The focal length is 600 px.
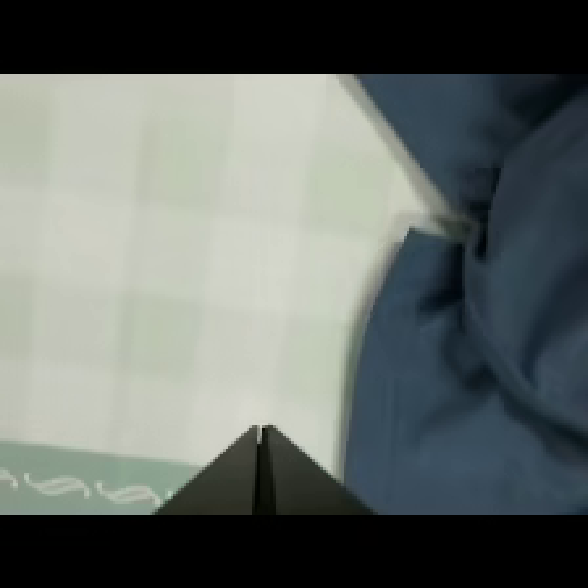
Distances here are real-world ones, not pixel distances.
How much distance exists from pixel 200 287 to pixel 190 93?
0.304ft

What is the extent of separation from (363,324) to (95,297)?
13.5cm

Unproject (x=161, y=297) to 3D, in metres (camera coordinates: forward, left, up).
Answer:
(0.300, 0.047, 0.014)

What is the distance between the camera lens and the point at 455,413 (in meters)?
0.310

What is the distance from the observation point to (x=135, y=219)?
295mm

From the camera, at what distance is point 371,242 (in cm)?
30.1

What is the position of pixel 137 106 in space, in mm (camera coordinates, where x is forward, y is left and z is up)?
(285, 56, 105)

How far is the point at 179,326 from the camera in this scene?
0.302 meters

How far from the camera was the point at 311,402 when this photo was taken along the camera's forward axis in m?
0.310

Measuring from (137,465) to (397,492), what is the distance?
0.135 m

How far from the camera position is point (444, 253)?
29.8 cm

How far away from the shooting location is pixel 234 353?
305 mm

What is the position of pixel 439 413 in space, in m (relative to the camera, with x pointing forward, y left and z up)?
(0.310, -0.095, -0.045)

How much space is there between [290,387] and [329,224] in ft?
0.278

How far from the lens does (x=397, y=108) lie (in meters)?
0.288

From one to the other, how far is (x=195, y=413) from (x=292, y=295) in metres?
0.078

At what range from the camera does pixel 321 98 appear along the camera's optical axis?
289mm

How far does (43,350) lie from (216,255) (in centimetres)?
9.8
